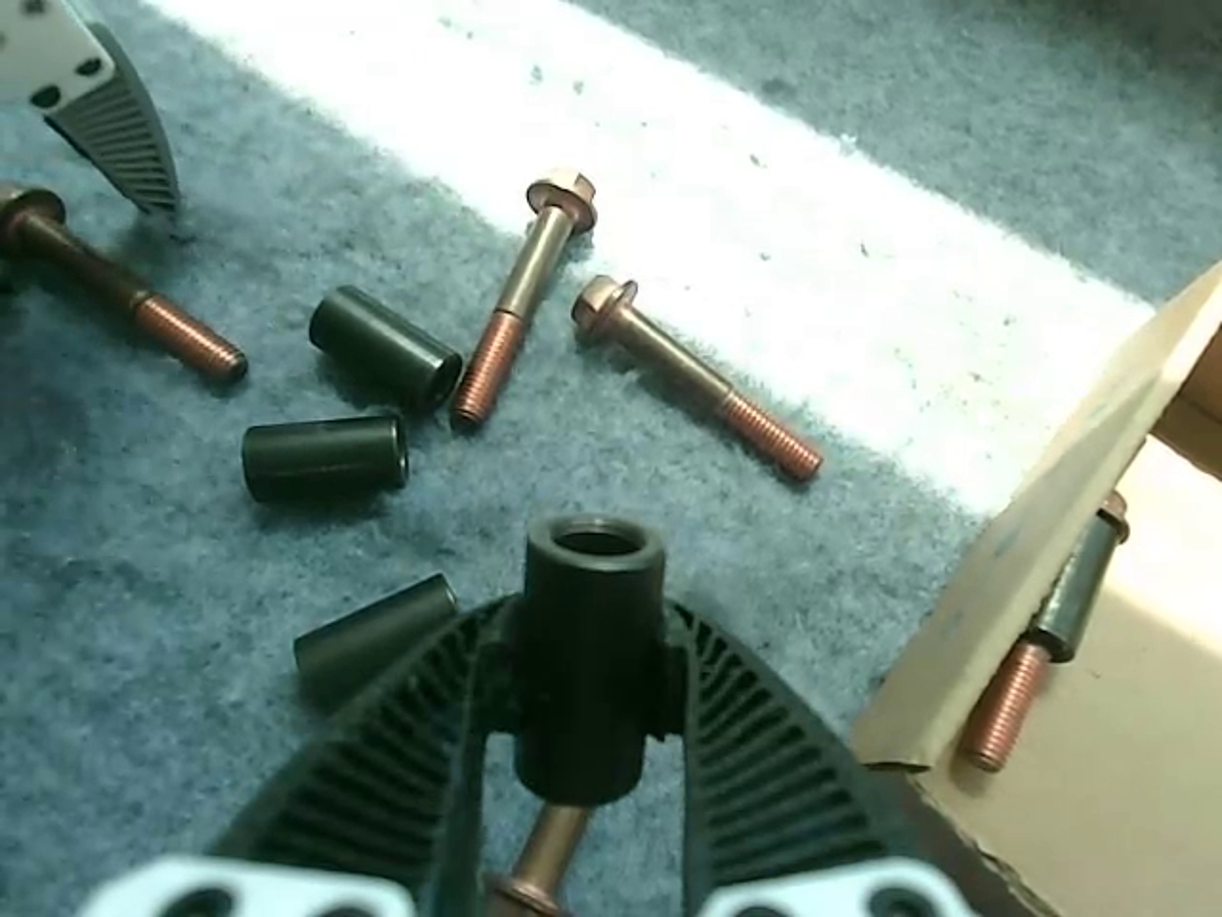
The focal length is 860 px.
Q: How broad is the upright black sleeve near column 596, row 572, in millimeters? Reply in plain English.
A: To fit around the upright black sleeve near column 596, row 572, the fingers should spread 20 millimeters.
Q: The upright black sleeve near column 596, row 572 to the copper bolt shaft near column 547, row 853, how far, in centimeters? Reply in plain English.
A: The estimated distance from the copper bolt shaft near column 547, row 853 to the upright black sleeve near column 596, row 572 is 9.0 centimeters.
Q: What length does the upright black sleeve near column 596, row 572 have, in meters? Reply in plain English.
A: The estimated length of the upright black sleeve near column 596, row 572 is 0.040 meters.
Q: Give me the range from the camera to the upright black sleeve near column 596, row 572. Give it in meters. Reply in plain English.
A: The upright black sleeve near column 596, row 572 appears at a camera distance of 0.112 meters.
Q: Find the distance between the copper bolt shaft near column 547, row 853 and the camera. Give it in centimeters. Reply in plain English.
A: Along the camera's viewing axis, the copper bolt shaft near column 547, row 853 is 17.4 centimeters out.
